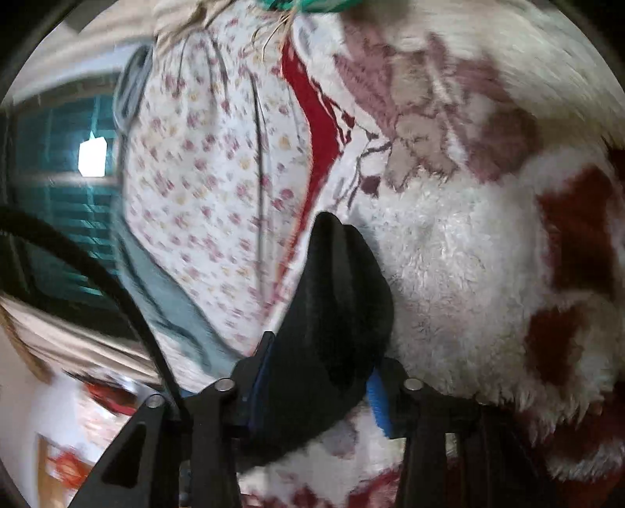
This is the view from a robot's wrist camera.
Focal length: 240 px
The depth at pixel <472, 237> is 8 centimeters.
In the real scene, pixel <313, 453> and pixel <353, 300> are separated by 15 centimeters, point to point.
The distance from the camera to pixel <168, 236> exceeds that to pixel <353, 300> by 46 centimeters.
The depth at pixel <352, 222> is 19 centimeters.
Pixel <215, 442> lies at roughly 5 centimeters from the camera.
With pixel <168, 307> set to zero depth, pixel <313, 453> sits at -53 centimeters.
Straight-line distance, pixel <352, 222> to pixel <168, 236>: 58 centimeters.
